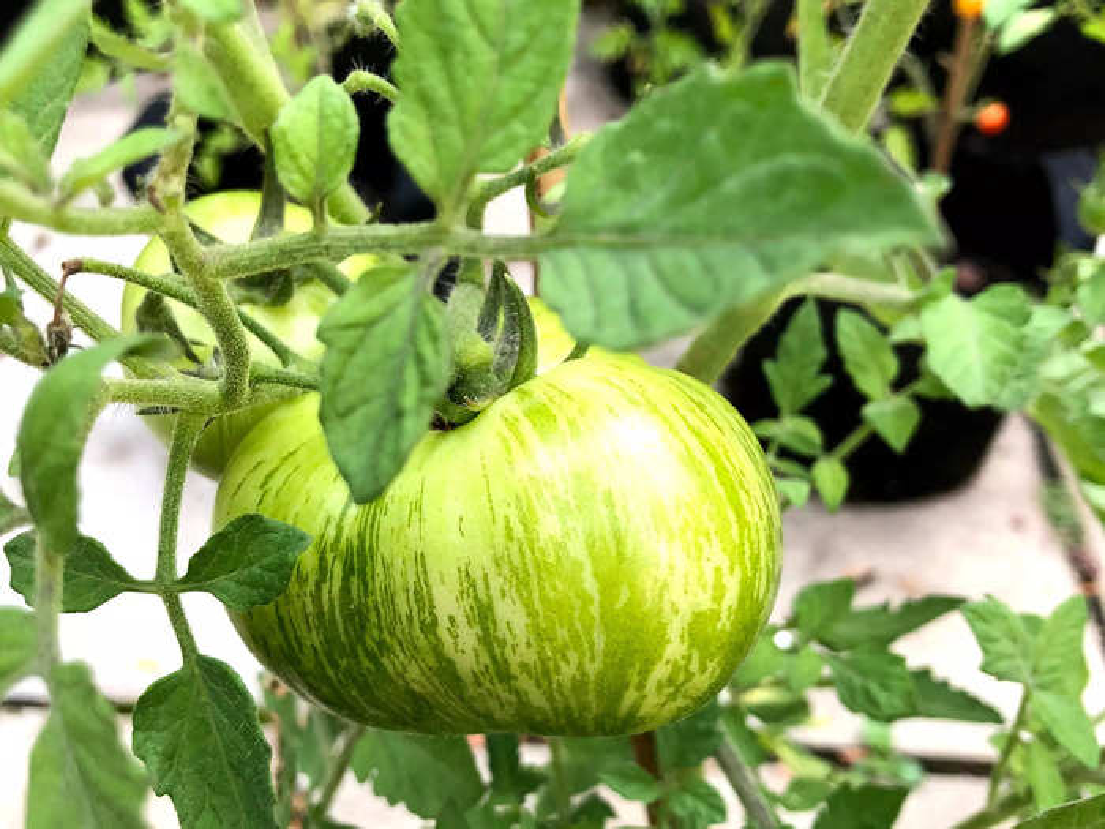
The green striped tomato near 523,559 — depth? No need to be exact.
9 inches.

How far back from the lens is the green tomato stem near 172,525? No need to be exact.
9 inches.

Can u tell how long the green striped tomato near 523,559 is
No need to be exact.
3 inches.

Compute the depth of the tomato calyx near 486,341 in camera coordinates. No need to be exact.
10 inches.

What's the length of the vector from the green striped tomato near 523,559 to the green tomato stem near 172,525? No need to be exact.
2 inches.

